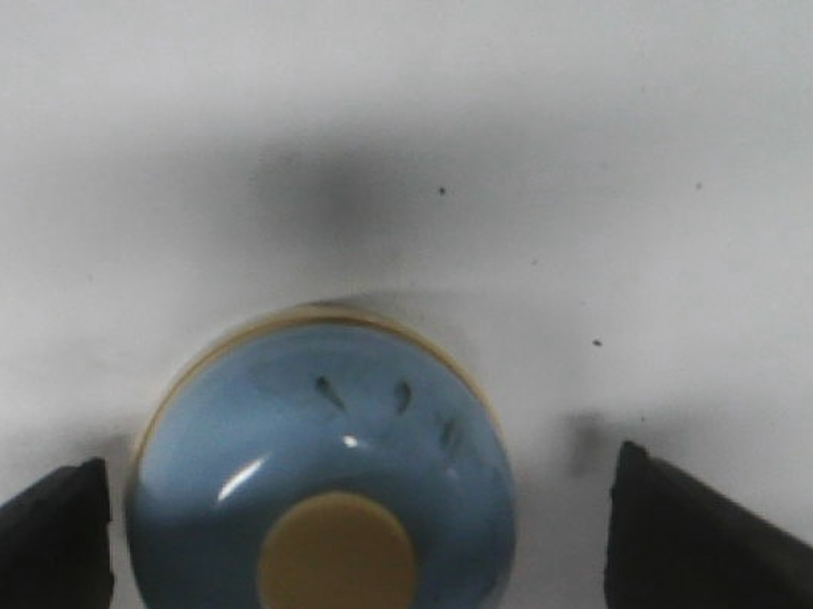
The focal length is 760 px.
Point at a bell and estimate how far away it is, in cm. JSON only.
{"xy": [322, 534], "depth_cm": 9.6}
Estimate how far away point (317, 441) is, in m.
0.100
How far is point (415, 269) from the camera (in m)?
0.137
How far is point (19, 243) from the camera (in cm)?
13.0
